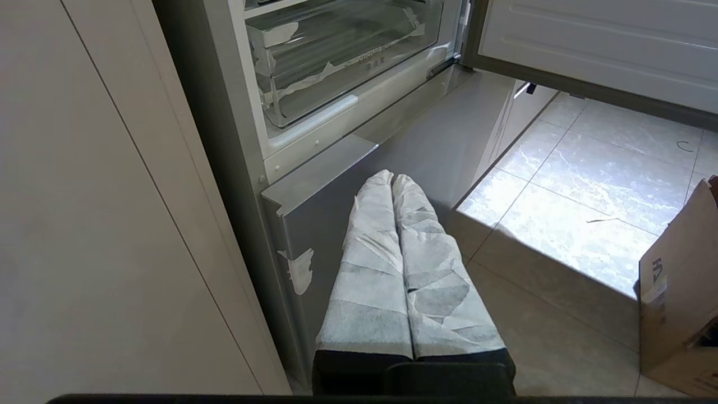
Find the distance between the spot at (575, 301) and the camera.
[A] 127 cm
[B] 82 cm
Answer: A
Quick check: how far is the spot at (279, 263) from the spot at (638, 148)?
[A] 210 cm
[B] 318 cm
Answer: A
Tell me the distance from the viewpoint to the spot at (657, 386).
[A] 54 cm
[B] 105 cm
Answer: B
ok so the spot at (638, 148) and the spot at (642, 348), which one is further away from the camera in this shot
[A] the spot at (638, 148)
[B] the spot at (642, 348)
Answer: A
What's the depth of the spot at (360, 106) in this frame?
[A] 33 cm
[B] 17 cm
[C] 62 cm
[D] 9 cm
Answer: C
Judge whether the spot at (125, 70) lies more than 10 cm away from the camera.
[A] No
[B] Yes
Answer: B
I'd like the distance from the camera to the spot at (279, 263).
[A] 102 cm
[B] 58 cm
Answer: B
